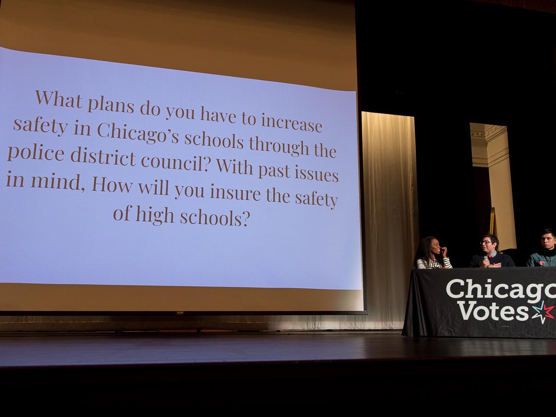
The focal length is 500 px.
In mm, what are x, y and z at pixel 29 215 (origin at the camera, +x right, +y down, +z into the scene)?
(-1802, 52, 3751)

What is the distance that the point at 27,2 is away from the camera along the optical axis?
13.7 ft

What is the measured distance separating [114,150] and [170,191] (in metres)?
0.52

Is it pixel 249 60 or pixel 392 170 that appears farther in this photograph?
pixel 392 170

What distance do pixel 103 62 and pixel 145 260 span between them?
1640mm

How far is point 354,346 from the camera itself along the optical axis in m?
2.20

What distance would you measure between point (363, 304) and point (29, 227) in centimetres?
266

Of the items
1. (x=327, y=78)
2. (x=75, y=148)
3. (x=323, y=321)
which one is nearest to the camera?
(x=75, y=148)

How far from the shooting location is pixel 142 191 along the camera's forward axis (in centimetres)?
390

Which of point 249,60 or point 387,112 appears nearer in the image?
point 249,60

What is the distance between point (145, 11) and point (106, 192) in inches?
64.7

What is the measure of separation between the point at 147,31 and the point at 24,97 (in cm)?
112

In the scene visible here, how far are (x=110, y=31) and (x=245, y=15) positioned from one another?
1.17m

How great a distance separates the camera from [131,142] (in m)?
3.94

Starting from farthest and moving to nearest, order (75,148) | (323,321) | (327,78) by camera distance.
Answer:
(323,321) → (327,78) → (75,148)

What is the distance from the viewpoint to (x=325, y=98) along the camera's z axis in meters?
4.47

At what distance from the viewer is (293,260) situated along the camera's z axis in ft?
13.5

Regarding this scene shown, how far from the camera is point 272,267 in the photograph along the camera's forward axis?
160 inches

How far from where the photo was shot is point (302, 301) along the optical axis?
409 cm

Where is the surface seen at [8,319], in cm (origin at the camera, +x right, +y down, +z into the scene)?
(-249, 103, 478)

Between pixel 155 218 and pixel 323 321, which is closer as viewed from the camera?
pixel 155 218

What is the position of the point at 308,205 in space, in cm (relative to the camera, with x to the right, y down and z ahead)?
(26, -3, 418)

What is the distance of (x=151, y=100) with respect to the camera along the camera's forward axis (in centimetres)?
409
